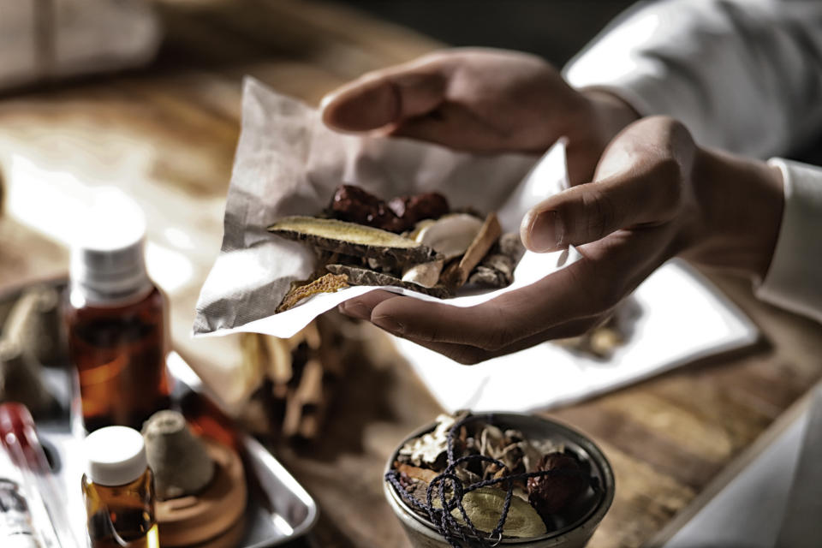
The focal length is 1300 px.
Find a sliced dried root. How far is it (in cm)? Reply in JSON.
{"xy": [384, 280], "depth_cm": 54.9}
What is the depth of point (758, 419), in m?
0.696
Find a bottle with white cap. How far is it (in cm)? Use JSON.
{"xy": [115, 318], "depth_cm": 62.6}
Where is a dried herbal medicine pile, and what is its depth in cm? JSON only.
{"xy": [400, 245], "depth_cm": 57.4}
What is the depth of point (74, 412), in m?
0.654
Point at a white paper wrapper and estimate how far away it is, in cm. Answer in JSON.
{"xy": [309, 186], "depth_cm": 64.2}
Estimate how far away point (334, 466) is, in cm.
64.0
